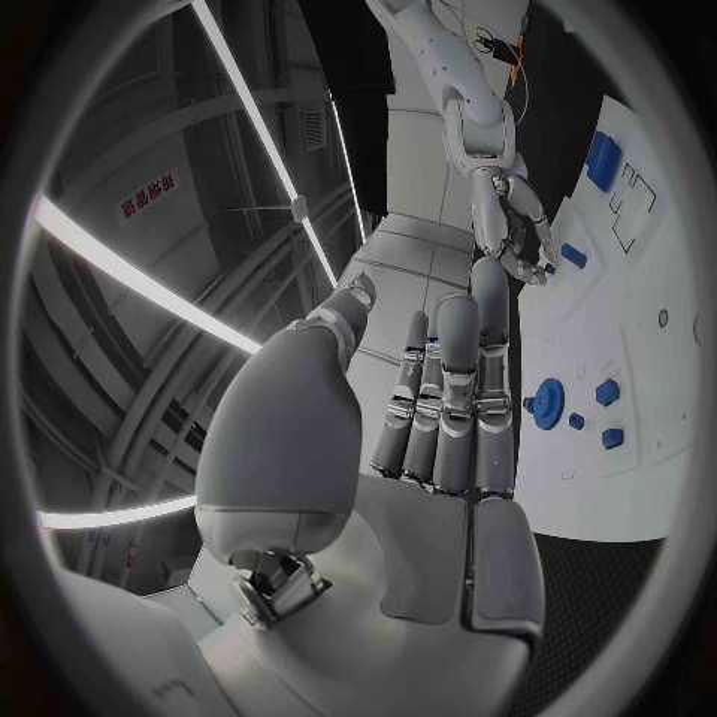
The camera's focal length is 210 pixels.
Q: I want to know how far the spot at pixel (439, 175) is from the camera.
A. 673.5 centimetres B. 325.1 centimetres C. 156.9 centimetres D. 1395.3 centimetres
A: C. 156.9 centimetres
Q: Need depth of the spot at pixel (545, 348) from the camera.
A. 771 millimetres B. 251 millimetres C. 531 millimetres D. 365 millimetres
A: B. 251 millimetres
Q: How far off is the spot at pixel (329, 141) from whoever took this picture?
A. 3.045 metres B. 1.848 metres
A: A. 3.045 metres
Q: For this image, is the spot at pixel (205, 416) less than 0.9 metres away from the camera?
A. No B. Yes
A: A. No
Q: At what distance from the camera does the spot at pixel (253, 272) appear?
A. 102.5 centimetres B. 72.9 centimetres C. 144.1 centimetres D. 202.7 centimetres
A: D. 202.7 centimetres
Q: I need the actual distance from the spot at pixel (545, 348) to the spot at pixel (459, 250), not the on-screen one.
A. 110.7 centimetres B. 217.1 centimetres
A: B. 217.1 centimetres
